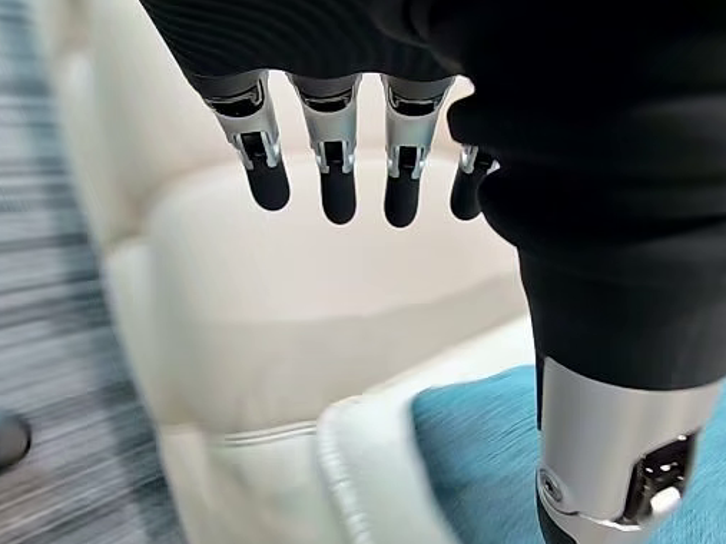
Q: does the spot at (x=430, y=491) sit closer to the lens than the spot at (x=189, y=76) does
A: no
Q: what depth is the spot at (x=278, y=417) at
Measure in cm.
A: It's roughly 26.9 cm from the lens.
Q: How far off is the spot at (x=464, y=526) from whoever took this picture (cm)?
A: The camera is 21.1 cm from the spot at (x=464, y=526).
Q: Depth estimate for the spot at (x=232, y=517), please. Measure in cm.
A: The depth is 34.4 cm.
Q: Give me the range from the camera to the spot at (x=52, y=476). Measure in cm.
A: Close to 47.3 cm.
